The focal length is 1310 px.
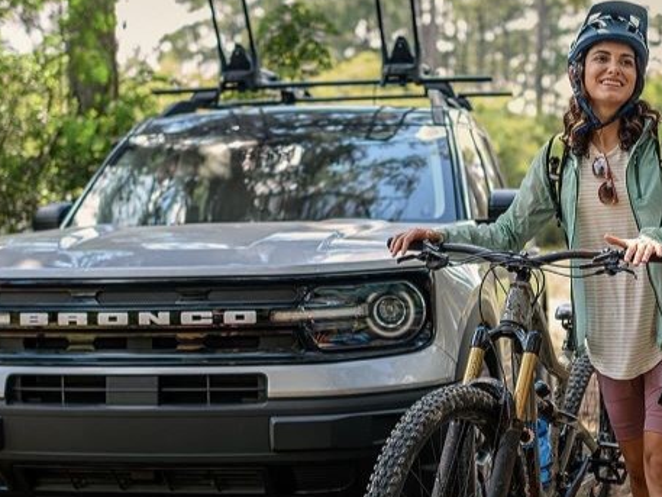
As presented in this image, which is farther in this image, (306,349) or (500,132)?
(500,132)

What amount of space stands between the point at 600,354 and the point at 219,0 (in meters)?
53.0

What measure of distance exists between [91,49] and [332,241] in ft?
17.5

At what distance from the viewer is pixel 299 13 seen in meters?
11.1

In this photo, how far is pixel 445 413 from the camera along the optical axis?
3567 millimetres

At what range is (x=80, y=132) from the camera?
8.96 metres

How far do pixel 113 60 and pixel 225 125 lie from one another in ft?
15.1

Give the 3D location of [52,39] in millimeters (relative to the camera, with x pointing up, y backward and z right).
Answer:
(1472, -9414, -1953)

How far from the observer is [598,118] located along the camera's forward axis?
3988mm

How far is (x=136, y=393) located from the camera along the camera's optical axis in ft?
14.1

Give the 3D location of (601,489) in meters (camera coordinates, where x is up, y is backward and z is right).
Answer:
(-0.90, -4.85, 1.01)

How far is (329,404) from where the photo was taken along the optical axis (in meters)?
4.18

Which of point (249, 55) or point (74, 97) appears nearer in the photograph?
point (249, 55)

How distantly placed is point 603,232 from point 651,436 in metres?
0.64

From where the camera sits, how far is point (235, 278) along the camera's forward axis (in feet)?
14.1

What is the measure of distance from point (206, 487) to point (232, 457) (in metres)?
0.22

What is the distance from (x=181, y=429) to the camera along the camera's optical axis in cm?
422

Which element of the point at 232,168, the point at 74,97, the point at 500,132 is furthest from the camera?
the point at 500,132

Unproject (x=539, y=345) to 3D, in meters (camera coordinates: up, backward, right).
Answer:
(-0.30, -3.98, 0.64)

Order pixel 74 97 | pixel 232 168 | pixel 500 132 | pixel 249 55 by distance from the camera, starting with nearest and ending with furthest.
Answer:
pixel 232 168 → pixel 249 55 → pixel 74 97 → pixel 500 132

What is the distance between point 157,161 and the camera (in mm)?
5915

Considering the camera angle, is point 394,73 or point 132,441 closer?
point 132,441

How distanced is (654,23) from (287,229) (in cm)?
4755
